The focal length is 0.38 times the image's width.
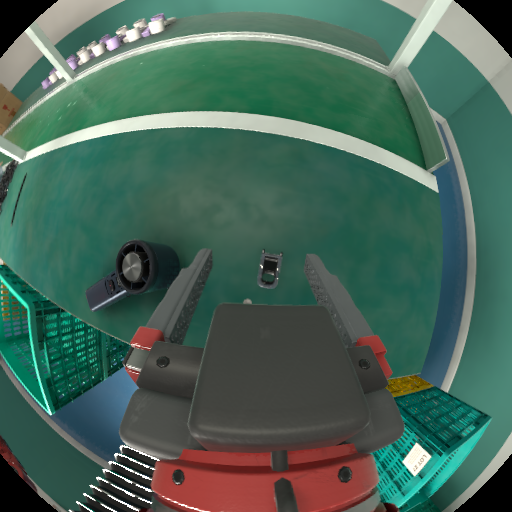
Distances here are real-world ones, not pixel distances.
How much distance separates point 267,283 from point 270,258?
0.100 ft

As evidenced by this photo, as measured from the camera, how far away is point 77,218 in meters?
0.242

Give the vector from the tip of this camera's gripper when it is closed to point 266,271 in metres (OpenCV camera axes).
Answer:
(0.010, 0.015, 0.066)

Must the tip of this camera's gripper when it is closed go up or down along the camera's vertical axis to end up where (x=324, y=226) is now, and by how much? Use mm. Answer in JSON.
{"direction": "up", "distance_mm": 42}

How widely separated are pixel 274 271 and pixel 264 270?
0.040 ft

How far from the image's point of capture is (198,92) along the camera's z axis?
0.892ft

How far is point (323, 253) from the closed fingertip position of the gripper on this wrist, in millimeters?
110

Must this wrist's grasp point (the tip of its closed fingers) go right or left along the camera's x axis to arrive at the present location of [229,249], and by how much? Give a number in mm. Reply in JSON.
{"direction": "left", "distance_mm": 36}

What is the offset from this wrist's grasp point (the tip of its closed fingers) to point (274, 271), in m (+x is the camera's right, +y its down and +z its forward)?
(0.020, 0.015, 0.066)

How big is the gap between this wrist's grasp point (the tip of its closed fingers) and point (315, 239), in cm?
10.6

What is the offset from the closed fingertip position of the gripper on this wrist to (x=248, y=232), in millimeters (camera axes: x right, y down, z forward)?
(-12, -33, 73)

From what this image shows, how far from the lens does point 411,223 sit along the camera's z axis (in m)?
0.246

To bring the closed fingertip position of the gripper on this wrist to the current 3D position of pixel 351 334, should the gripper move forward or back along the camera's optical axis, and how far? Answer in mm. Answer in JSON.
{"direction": "back", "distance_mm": 89}

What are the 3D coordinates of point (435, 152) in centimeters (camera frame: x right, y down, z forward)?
(35.0, -20.2, 22.5)

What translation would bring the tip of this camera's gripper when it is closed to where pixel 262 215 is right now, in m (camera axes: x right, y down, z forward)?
(0.006, -0.055, 0.075)

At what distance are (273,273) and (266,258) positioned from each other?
0.020m

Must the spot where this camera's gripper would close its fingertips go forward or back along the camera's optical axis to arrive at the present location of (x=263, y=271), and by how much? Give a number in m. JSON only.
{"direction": "forward", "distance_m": 0.066}

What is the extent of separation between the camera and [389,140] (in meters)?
0.266

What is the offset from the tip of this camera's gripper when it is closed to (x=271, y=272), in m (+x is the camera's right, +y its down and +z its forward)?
(0.016, 0.016, 0.065)

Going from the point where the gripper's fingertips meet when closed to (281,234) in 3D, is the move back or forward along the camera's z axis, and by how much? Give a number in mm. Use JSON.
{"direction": "forward", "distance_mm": 73}
